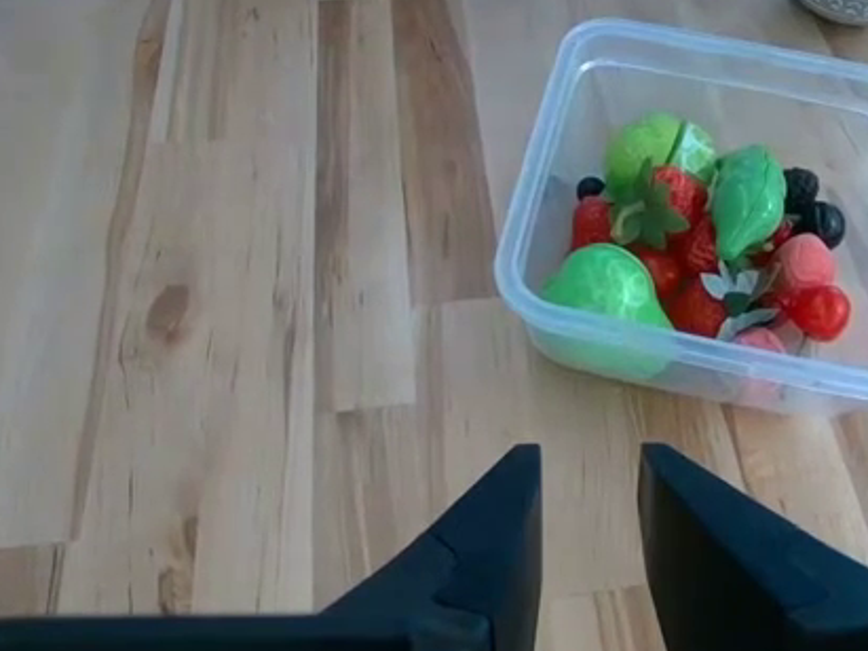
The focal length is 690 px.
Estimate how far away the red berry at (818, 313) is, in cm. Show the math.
Actual span ≈ 2.7 cm
Edge pixels: (786, 313), (850, 313)
Apparent span = 850 − 786 = 64 px
Distance from the camera = focal length × actual span ÷ apparent span = 690 × 2.7 ÷ 64 = 29.1 cm
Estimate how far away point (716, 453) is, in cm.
28.9
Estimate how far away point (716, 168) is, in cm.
31.5
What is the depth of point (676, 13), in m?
0.420
